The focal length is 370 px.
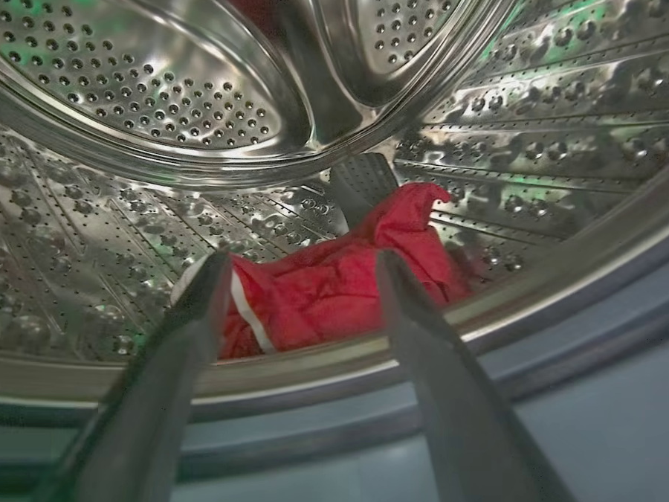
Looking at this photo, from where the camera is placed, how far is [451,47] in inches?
15.55

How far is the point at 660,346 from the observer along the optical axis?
0.132 metres

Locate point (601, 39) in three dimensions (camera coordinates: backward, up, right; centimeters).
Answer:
(-27.3, 15.9, 20.2)

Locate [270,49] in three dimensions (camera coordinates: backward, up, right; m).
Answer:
(-0.384, 0.219, -0.068)

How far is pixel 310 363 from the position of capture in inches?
7.42

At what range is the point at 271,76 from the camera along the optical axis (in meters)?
0.399

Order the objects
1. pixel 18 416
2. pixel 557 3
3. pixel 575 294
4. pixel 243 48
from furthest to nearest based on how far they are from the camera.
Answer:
pixel 243 48 → pixel 557 3 → pixel 575 294 → pixel 18 416

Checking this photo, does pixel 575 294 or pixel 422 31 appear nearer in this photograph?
pixel 575 294

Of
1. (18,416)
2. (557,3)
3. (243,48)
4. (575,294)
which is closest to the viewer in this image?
(18,416)

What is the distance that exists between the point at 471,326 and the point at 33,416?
18.5 centimetres

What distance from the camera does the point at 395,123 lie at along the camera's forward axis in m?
0.433

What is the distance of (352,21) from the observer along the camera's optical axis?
37.8 cm

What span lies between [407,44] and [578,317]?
1.179 feet

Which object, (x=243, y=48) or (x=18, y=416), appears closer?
(x=18, y=416)

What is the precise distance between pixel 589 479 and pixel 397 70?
1.352ft

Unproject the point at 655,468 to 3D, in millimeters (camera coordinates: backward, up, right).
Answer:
(-119, -69, 102)

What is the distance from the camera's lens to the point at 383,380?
0.178 meters

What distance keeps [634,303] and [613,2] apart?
254 mm

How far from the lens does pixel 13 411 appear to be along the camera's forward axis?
0.417 feet

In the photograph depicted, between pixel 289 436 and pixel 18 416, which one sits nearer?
pixel 18 416

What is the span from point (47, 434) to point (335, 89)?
0.406 meters

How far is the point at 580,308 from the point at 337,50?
1.168 feet

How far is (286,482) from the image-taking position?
0.154 m
